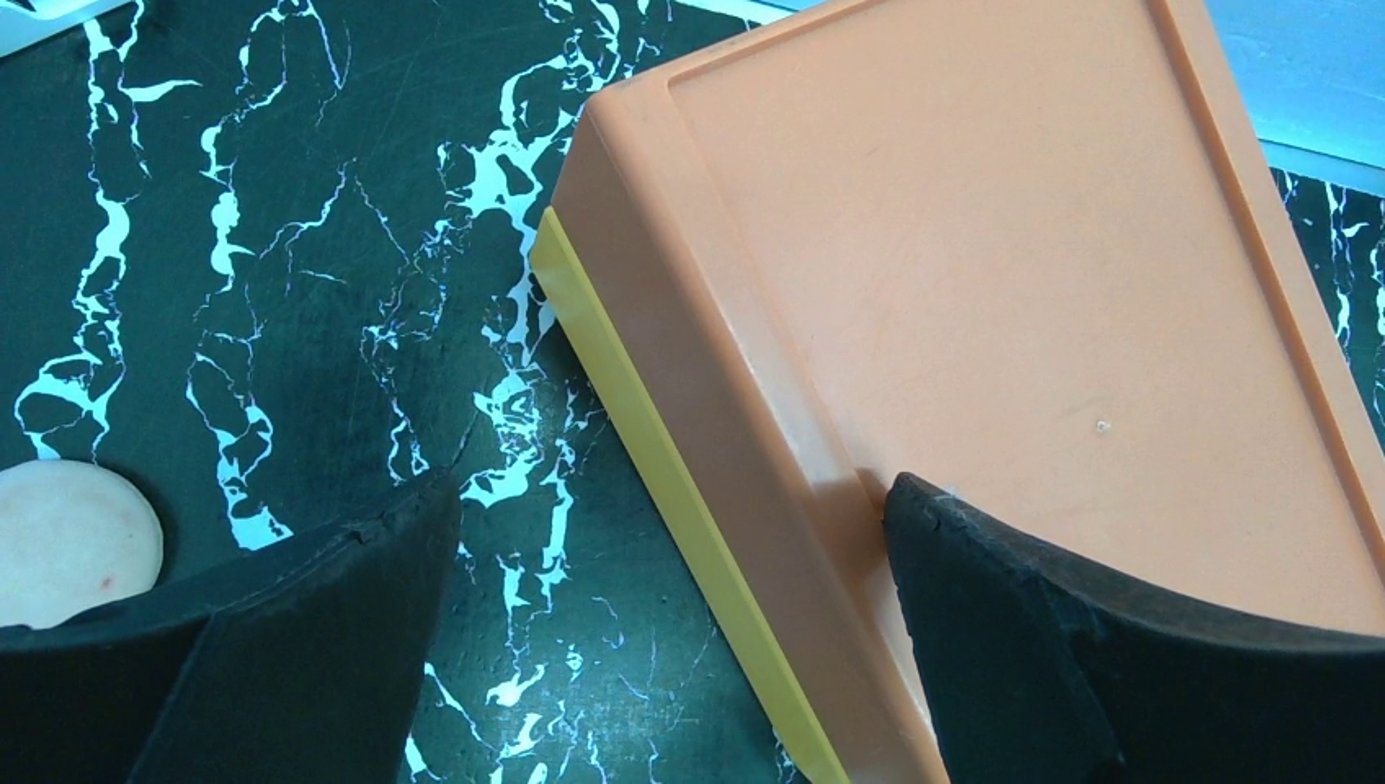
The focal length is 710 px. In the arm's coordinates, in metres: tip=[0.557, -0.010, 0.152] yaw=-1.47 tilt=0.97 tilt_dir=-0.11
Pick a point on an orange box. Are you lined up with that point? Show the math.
Orange box: at (1013, 278)
Going straight down, the gripper lands at: (575, 463)
Offset right in the picture ≈ 0.079 m
Offset up in the picture ≈ 0.046 m
Picture right, in the arm's axes = (cos(yaw), sin(yaw)) = (cos(-1.47), sin(-1.47)) = (0.101, -0.995)
Picture up, in the arm's axes = (-sin(yaw), cos(yaw)) = (0.995, 0.101)
Move = offset right · picture right + offset up · picture up = 0.079 · (0.101, -0.995) + 0.046 · (0.995, 0.101) = (0.054, -0.074) m
Target = tip + move = (0.557, -0.010) + (0.054, -0.074) = (0.611, -0.084) m
Length of the move = √(0.054² + (-0.074)²) = 0.092 m
Lined up (within 0.02 m)? 0.092 ≥ 0.02, so no
